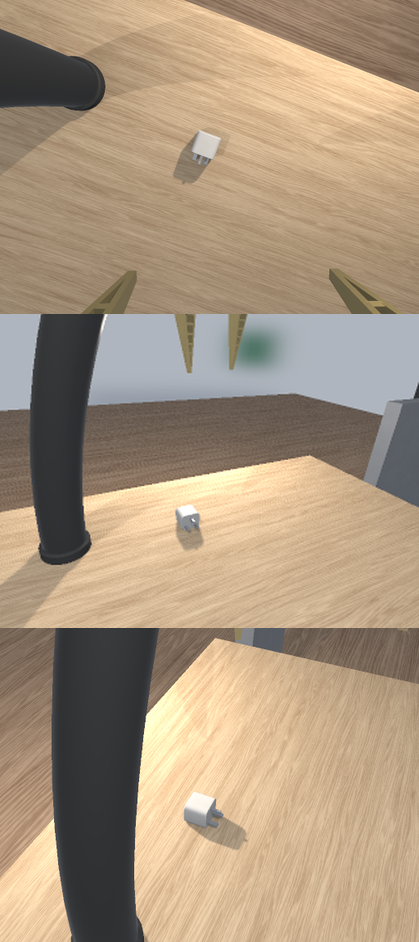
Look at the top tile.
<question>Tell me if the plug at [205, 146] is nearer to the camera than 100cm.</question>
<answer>Yes.</answer>
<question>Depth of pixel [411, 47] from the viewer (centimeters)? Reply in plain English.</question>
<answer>The camera's distance to pixel [411, 47] comes out to 104.9cm.</answer>
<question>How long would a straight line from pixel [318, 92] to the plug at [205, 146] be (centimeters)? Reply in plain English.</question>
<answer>The segment joining pixel [318, 92] and the plug at [205, 146] has a length of 22.1cm.</answer>
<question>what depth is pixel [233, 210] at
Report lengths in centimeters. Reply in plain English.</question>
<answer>From the lens, pixel [233, 210] is about 46.9cm away.</answer>
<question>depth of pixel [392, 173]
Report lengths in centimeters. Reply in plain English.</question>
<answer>The z-distance from the camera to pixel [392, 173] is 45.4cm.</answer>
